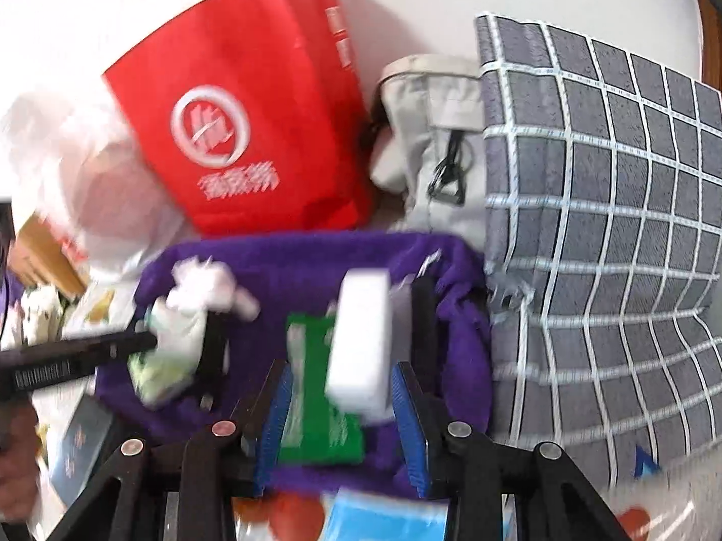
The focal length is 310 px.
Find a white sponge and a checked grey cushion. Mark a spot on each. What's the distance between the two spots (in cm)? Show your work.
White sponge: pixel (361, 341), depth ≈ 17.5 cm
Checked grey cushion: pixel (603, 249), depth ≈ 15.8 cm
Offset across the image ≈ 17.9 cm
Depth offset = 17.5 − 15.8 = 1.7 cm
Distance = √(offset across the image² + depth offset²) = √(17.9² + 1.7²) = 18.0 cm
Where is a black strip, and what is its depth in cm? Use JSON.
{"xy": [423, 320], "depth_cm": 22.2}
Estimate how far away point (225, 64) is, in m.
0.191
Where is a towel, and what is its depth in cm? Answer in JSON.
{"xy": [283, 270], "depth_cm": 31.1}
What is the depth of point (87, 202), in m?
0.275
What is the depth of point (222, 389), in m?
0.246
